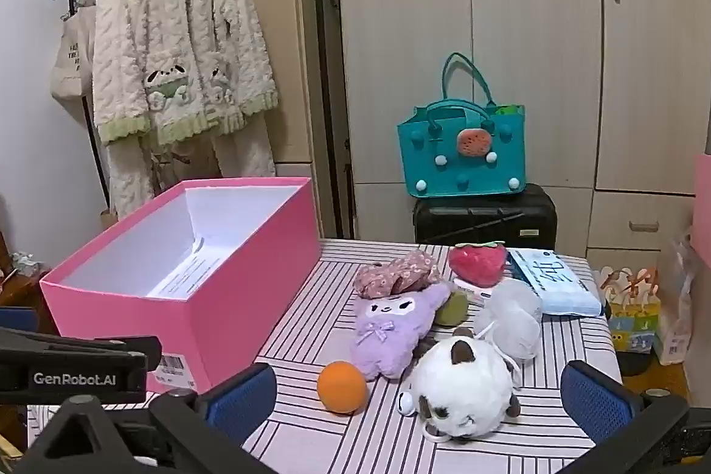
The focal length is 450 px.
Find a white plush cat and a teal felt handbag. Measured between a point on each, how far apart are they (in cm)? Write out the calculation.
White plush cat: pixel (461, 388), depth ~ 28.8 cm
Teal felt handbag: pixel (458, 146), depth ~ 99.3 cm
Gap in the image plane ~ 34.9 cm
Depth gap = 99.3 - 28.8 = 70.5 cm
Straight-line distance = sqrt(gap in the image plane**2 + depth gap**2) = sqrt(34.9**2 + 70.5**2) = 78.7 cm
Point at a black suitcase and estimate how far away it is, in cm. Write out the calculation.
Pixel: (519, 220)
Edge pixels: (413, 210), (556, 217)
Size in pixels = sqrt((556 - 413)**2 + (217 - 210)**2) = 143 px
Real size ~ 34.0 cm
Distance = focal length * real size / size in pixels = 450 * 34.0 / 143 = 107.0 cm
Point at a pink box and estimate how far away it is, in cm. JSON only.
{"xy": [195, 242], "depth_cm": 58.6}
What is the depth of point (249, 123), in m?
1.245
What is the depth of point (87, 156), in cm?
124.3
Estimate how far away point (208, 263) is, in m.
0.570
